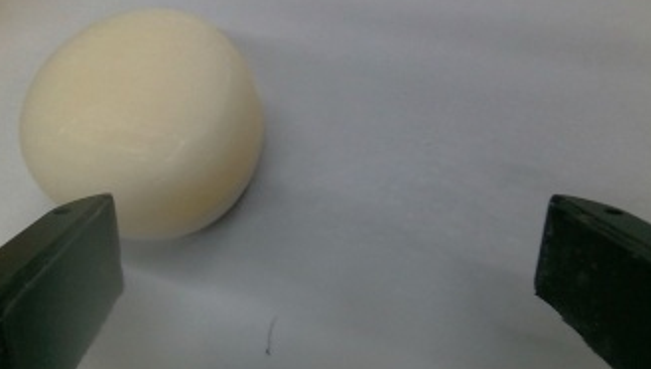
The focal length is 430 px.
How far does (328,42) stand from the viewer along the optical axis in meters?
0.157

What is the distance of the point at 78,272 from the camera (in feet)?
0.233

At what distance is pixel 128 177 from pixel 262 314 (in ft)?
0.179

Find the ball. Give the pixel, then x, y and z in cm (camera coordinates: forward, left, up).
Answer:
(143,122), at (10.7, 4.7, 1.6)

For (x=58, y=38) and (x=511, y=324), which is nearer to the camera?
(x=511, y=324)

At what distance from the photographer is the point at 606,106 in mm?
143

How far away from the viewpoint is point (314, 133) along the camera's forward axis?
14.5 centimetres

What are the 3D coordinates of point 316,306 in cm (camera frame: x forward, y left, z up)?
(12.5, 0.3, -3.5)

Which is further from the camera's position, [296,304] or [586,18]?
[586,18]

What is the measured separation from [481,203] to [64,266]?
0.366 feet

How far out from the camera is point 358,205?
13.5 centimetres

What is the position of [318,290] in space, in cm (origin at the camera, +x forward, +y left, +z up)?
(12.7, 0.2, -3.1)

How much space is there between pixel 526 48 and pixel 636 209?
0.061 metres

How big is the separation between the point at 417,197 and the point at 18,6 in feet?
0.603

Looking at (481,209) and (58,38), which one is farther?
(58,38)

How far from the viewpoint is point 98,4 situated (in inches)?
6.72

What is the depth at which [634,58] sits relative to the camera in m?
0.148

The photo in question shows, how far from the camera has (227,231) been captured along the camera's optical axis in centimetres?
13.4
